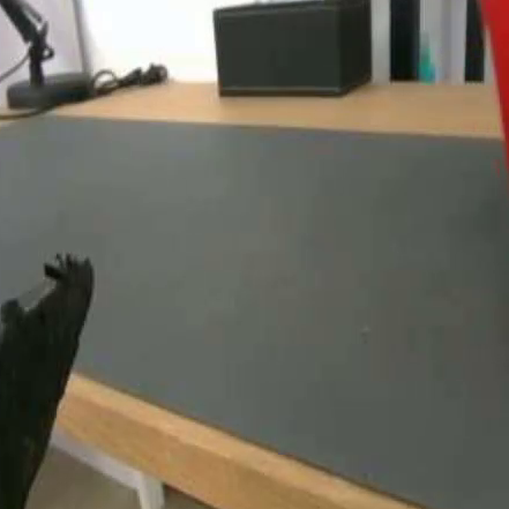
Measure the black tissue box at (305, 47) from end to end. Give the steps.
Physical size ≈ 22.6 cm
Endpoints: (217, 54), (370, 42)
Size in pixels = sqrt((370 - 217)^2 + (54 - 42)^2) = 153 px
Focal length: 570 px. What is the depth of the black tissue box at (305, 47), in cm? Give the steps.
Distance = focal length * physical size / size in pixels = 570 * 22.6 / 153 = 84.2 cm
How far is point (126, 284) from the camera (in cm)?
37.9
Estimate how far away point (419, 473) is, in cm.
22.3
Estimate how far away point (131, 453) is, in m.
0.286
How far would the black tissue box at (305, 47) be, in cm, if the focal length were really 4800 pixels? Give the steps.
Distance = focal length * physical size / size in pixels = 4800 * 22.6 / 153 = 709.0 cm
